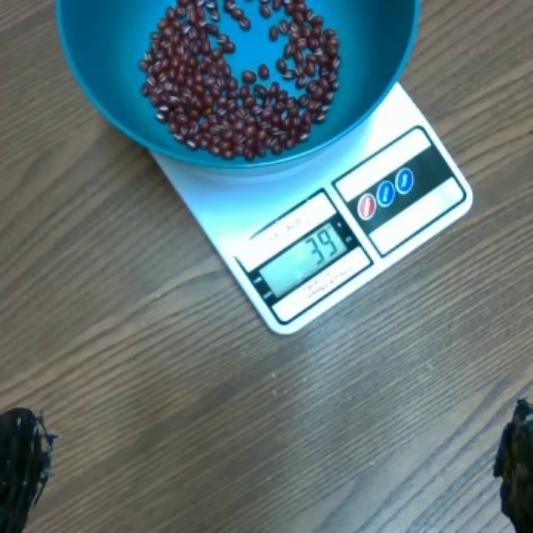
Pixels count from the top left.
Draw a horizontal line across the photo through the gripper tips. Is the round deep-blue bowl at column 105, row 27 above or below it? In the photo, the round deep-blue bowl at column 105, row 27 is above the gripper tips.
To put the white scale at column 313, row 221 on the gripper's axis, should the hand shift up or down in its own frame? In the gripper's frame, pointing straight at the white scale at column 313, row 221 requires the gripper to move down.
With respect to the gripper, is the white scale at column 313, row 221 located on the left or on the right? To bring the tool in line with the white scale at column 313, row 221, nudge it right.
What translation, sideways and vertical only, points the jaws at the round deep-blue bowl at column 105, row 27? The in-plane displacement between the gripper axis and the round deep-blue bowl at column 105, row 27 amounts to 3.5 inches left and 3.0 inches up.
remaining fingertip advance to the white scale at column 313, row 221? Only counting the approach direction, the white scale at column 313, row 221 is forward of the fingertip plane by 7.9 inches.
